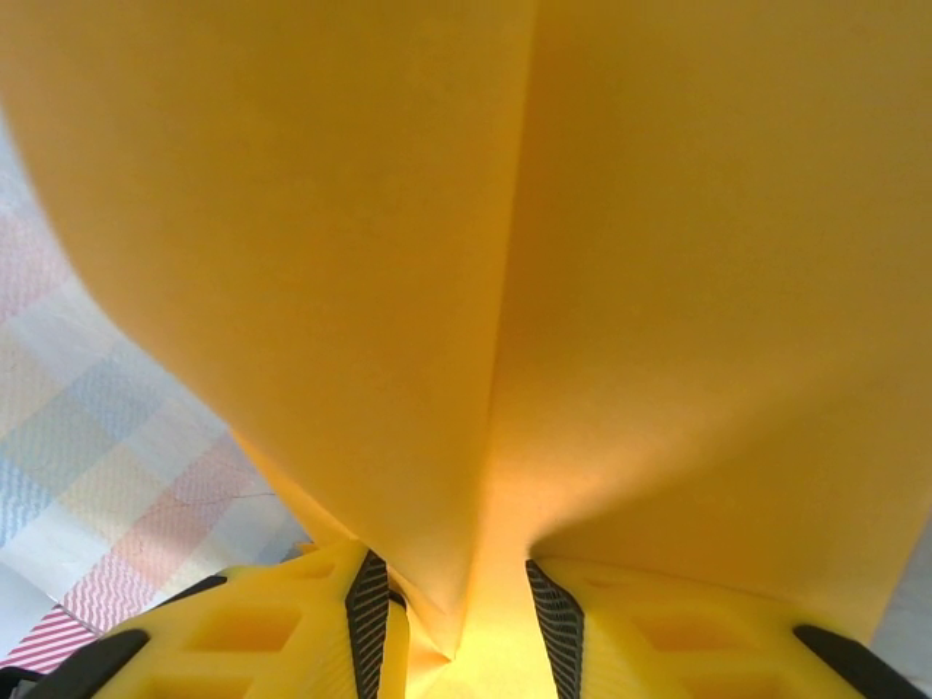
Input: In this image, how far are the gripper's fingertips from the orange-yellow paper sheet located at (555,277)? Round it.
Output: 0.06 m.
